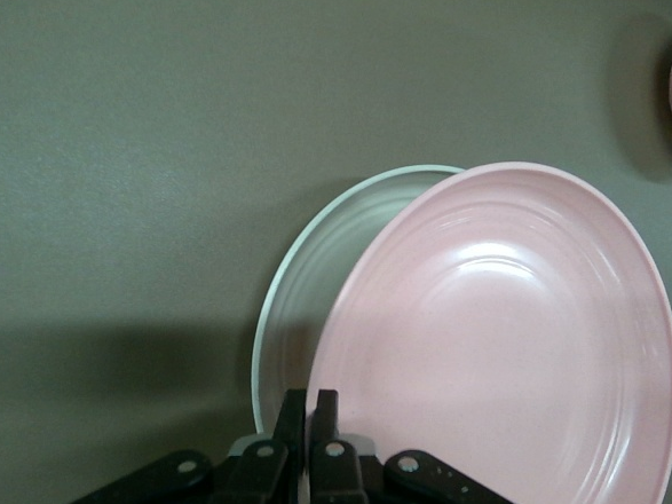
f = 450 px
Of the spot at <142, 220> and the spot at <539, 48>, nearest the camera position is the spot at <142, 220>.
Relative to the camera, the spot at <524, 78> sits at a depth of 283 mm.
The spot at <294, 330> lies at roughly 210 mm from the camera.
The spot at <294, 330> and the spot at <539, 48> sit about 243 mm from each other.
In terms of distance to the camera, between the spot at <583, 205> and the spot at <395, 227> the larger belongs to the spot at <583, 205>.
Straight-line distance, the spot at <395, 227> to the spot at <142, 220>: 113 mm.
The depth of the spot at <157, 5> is 196 mm.
